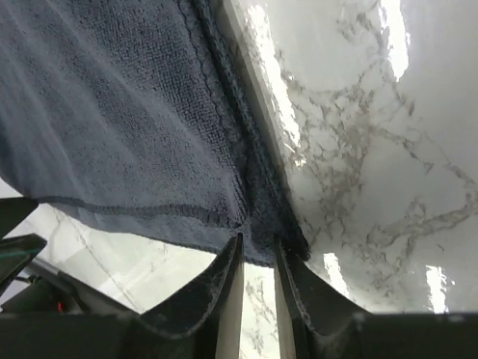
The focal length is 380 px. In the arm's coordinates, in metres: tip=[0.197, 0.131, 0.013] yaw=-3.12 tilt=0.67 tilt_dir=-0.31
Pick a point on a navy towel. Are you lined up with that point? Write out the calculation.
Navy towel: pixel (101, 93)
Where the gripper would land, going straight down: (260, 243)
Gap right in the picture ≈ -0.082 m
Gap up in the picture ≈ 0.044 m
Picture right, in the arm's axes = (cos(yaw), sin(yaw)) = (cos(-3.12), sin(-3.12)) = (-1.000, -0.022)
Picture up, in the arm's axes = (-sin(yaw), cos(yaw)) = (0.022, -1.000)
Move = gap right · picture right + gap up · picture up = -0.082 · (-1.000, -0.022) + 0.044 · (0.022, -1.000) = (0.083, -0.042) m
Target = tip + move = (0.197, 0.131) + (0.083, -0.042) = (0.280, 0.089) m
Distance to move = √(0.083² + (-0.042)²) = 0.093 m
Lined up (within 0.02 m)? 0.093 ≥ 0.02, so no
